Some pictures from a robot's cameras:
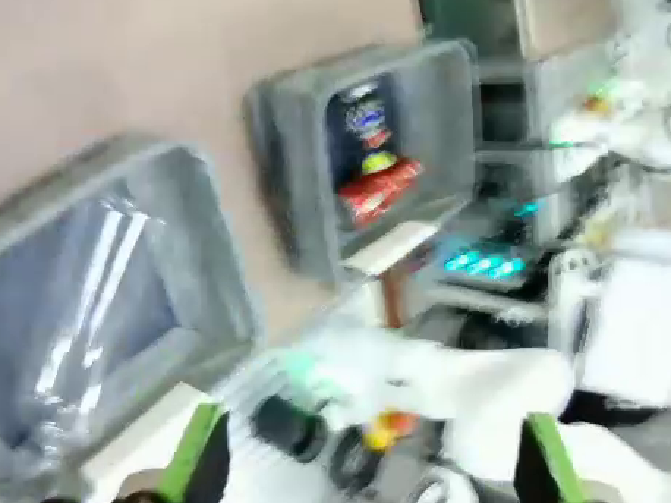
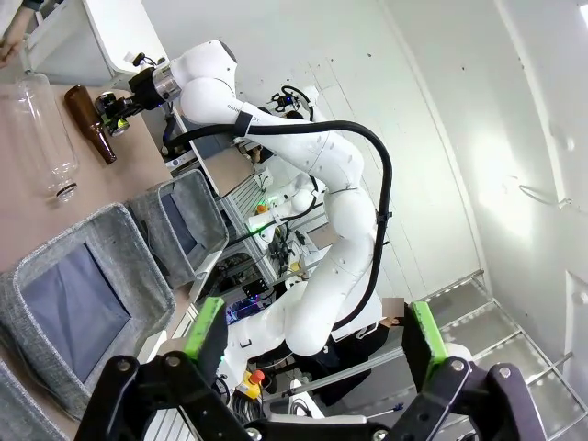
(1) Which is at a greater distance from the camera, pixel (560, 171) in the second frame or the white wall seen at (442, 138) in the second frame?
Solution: I'd go with the white wall seen at (442, 138) in the second frame.
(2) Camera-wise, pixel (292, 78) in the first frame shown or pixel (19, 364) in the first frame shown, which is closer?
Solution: pixel (19, 364) in the first frame shown
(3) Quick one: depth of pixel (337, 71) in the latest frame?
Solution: 3010mm, roughly.
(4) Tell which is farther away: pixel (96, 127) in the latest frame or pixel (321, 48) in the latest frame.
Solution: Pixel (321, 48) in the latest frame is more distant.
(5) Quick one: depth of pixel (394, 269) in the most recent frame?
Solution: Estimated at 3620mm.
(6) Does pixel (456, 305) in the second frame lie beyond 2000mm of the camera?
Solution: yes
